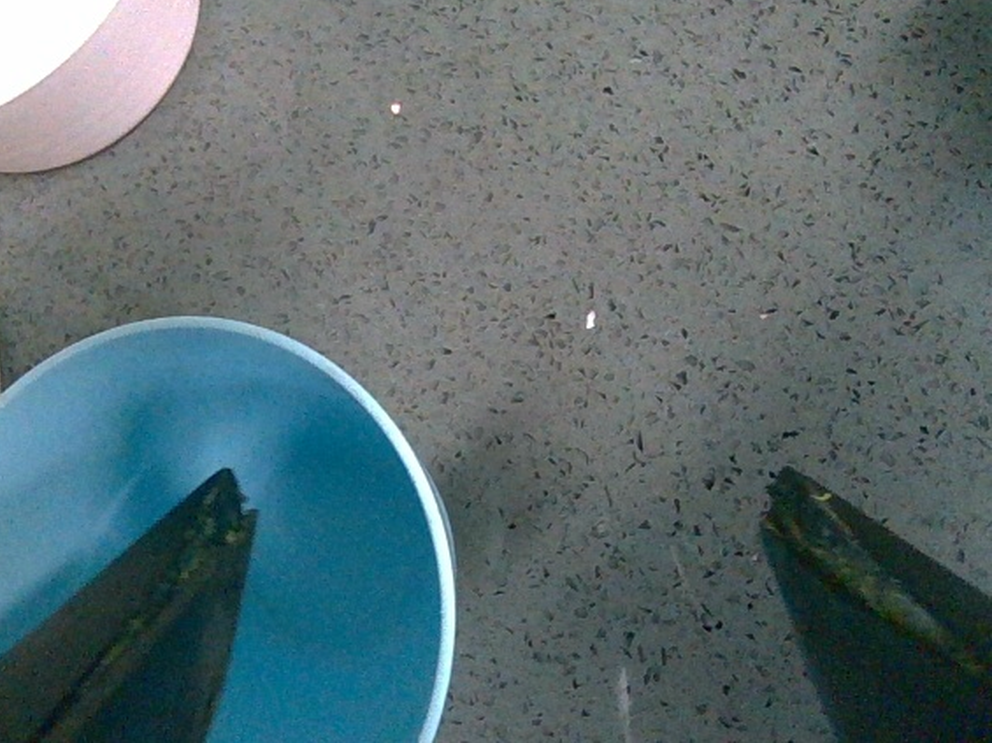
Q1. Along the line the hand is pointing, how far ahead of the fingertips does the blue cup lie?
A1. Roughly 1.9 centimetres.

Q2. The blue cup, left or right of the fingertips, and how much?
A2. 6.2 centimetres left.

